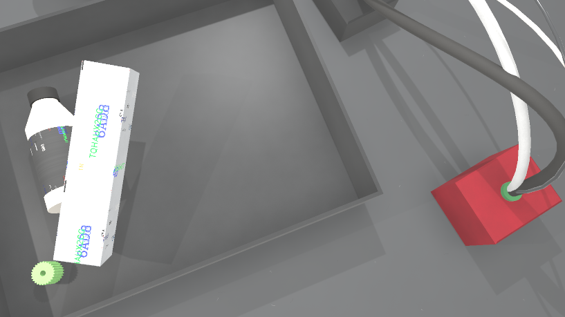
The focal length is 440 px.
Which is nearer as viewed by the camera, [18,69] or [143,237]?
[143,237]

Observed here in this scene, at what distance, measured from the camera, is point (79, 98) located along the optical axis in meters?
0.392

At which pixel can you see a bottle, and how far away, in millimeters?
[49, 142], 441 millimeters

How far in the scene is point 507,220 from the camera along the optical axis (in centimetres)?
44.5

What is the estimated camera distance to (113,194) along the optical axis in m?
0.411

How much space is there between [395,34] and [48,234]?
1.553ft

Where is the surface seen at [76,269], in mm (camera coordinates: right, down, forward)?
(-220, 118, 466)

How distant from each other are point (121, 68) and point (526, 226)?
0.475 meters

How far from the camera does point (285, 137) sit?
1.688 ft

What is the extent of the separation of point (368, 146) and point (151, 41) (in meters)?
0.292

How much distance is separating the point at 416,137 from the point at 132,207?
1.118 ft

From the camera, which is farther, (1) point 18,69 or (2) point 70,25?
(1) point 18,69

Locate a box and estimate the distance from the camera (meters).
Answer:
(96, 163), 0.397 meters

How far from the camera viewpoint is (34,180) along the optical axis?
1.585ft

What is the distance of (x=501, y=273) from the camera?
0.501 m

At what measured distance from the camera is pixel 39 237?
0.470m

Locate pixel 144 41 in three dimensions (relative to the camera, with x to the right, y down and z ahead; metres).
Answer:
(-0.169, -0.142, 0.528)

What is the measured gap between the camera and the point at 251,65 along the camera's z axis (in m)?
0.531

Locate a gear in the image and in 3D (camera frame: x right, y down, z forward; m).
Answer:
(47, 273), at (-0.239, 0.116, 0.442)
